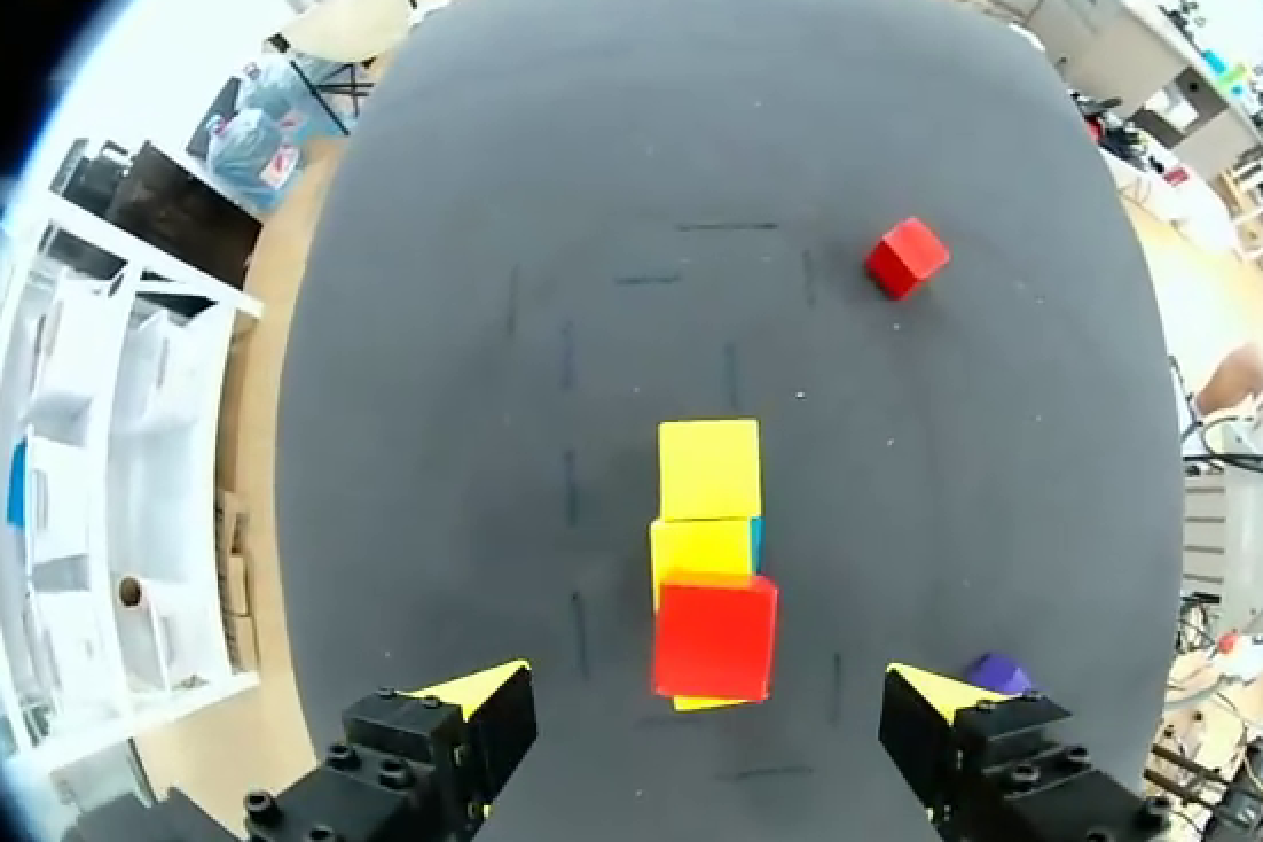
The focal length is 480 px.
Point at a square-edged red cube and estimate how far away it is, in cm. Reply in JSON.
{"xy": [716, 620], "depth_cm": 11.9}
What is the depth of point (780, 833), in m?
0.233
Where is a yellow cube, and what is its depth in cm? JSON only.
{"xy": [707, 455], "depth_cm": 14.8}
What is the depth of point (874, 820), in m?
0.235
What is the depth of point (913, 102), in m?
0.250
